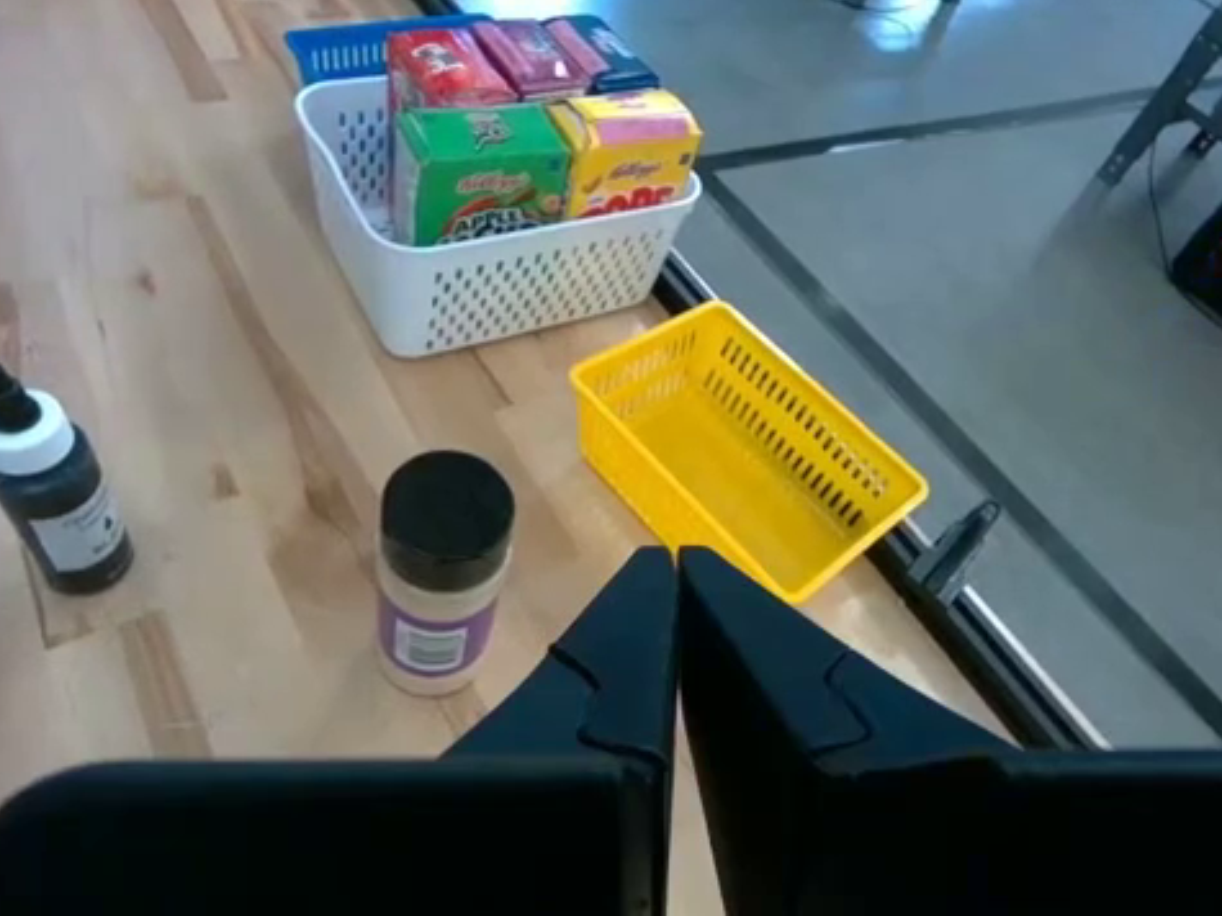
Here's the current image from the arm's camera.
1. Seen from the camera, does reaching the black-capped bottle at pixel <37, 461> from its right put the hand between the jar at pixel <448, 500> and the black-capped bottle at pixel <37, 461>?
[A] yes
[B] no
A
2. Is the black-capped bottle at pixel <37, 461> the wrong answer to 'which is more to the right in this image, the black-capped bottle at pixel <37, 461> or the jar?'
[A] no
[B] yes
B
